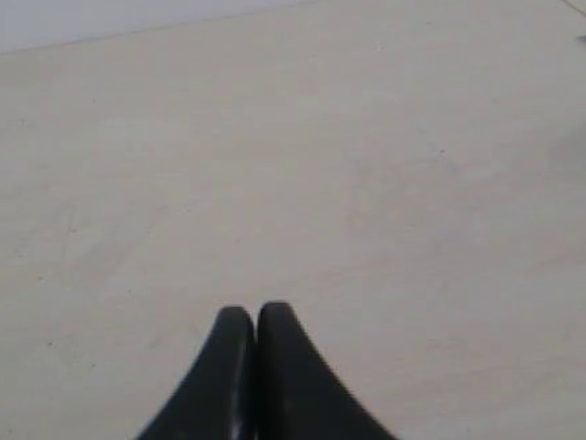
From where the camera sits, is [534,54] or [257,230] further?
[534,54]

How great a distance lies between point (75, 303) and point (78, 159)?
0.156m

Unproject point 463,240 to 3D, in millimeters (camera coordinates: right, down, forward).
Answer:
(95, 11, 383)

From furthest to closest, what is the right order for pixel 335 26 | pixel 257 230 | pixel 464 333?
pixel 335 26 > pixel 257 230 > pixel 464 333

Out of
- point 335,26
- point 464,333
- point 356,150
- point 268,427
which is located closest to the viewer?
point 268,427

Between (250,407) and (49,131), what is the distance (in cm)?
47.8

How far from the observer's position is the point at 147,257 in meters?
0.388

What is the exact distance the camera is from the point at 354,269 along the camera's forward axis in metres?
0.369

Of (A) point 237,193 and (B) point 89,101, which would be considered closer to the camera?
(A) point 237,193

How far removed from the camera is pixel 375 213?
40.8cm

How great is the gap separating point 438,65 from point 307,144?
0.158 m

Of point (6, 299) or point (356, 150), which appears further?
point (356, 150)

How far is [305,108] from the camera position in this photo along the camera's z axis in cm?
51.8

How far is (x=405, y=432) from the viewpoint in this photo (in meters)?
0.289

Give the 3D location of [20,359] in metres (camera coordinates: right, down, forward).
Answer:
(-0.137, 0.070, 0.333)

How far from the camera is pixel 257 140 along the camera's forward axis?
19.08 inches

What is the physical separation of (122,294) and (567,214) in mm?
257

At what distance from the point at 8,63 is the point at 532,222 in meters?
0.504

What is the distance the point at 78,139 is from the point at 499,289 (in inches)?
12.93

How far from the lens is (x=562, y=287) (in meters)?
0.350

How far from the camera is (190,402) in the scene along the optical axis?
85 millimetres

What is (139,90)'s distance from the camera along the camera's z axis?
566mm

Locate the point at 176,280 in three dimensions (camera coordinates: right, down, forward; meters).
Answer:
(-0.065, 0.034, 0.371)
